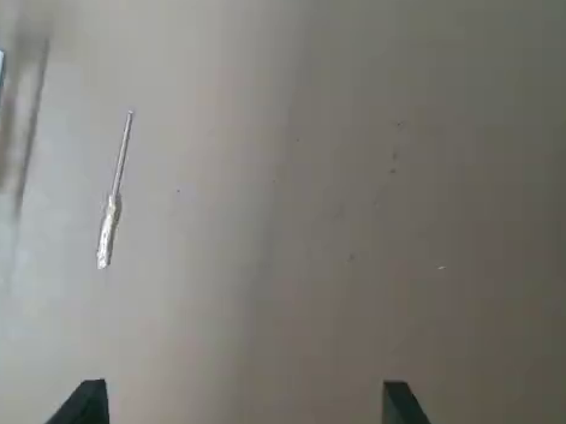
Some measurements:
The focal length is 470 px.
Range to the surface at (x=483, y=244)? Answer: About 22.4 in.
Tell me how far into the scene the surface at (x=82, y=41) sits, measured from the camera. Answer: About 21.7 in.
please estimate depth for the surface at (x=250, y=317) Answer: About 22.6 in.
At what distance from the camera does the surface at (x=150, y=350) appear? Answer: About 22.8 in.
